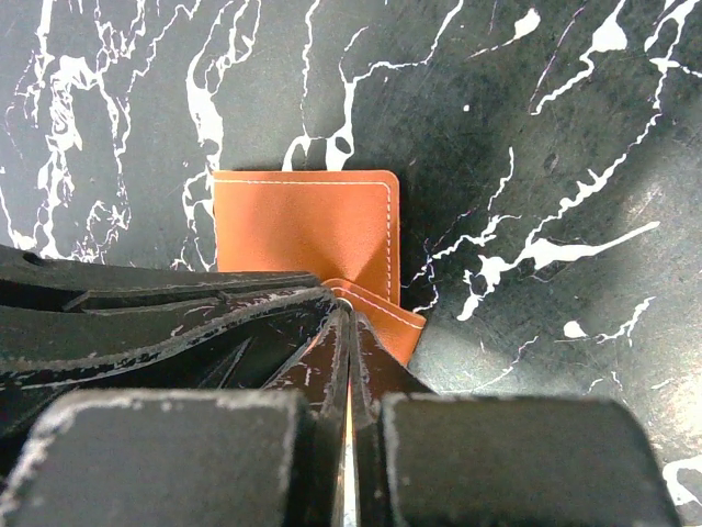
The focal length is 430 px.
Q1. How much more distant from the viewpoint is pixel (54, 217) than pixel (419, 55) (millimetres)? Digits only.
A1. 109

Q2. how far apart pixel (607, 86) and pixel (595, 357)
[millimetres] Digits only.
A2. 79

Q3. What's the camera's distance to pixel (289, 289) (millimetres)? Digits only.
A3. 133

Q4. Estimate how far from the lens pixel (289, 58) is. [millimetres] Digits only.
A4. 150

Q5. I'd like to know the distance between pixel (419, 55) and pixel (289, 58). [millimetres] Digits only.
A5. 48

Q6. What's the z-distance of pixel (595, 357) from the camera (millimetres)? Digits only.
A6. 133

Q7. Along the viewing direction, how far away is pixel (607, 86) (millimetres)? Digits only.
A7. 112

